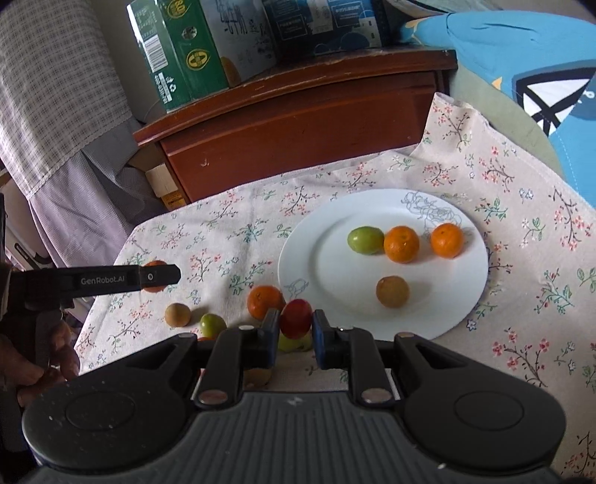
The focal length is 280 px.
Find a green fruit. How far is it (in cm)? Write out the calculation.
Position in the image: (363, 239)
Endpoints: (347, 238), (383, 242)
Apparent size = sqrt((383 - 347)^2 + (242 - 238)^2) = 36 px
True size ≈ 3.5 cm
Distance from the camera = focal length * true size / apparent size = 280 * 3.5 / 36 = 27.2 cm
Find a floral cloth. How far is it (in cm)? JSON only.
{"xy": [520, 214], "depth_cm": 21.6}
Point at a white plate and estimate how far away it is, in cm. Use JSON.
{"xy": [319, 269], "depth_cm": 27.3}
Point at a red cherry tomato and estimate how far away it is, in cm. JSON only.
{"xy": [297, 315], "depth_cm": 13.6}
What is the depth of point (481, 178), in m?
0.275
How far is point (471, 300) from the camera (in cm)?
18.9
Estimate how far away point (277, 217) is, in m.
0.367
